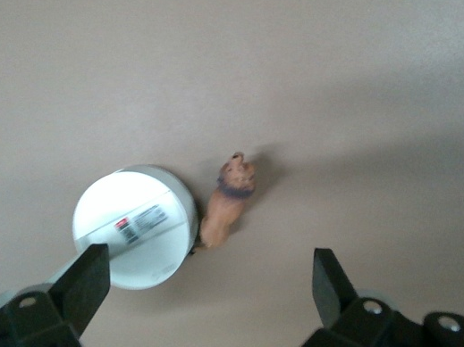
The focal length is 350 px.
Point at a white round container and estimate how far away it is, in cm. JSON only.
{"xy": [133, 227], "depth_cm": 33.8}
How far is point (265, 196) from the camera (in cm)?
34.8
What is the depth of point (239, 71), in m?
0.340
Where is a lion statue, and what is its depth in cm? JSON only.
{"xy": [228, 206], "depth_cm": 29.1}
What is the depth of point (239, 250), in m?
0.356
